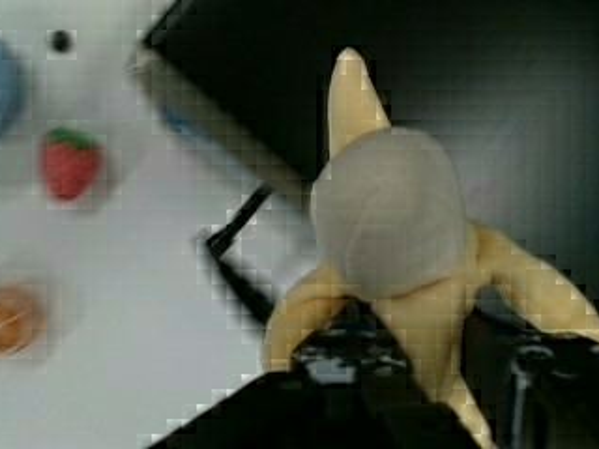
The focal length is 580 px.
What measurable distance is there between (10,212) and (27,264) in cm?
4.9

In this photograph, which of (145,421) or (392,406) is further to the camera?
(145,421)

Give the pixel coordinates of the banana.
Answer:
[388,244]

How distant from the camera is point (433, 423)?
87 millimetres

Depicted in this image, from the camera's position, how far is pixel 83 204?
0.51 m

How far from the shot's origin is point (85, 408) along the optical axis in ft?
1.65

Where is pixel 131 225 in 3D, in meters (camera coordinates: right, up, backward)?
(-0.146, -0.001, -0.505)

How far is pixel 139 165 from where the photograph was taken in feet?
1.66

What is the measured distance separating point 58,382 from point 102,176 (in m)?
0.18

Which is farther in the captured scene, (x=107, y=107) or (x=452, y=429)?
(x=107, y=107)

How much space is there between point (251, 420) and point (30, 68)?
51.0 cm

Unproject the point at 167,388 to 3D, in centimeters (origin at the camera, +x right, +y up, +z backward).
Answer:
(-11.3, -14.0, -49.7)

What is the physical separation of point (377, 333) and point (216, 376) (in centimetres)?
38.1

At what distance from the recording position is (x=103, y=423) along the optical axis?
1.645 ft

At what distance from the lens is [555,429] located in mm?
116

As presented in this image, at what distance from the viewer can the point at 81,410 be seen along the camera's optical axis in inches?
19.85

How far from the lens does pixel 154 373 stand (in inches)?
19.61

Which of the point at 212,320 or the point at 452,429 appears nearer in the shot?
the point at 452,429
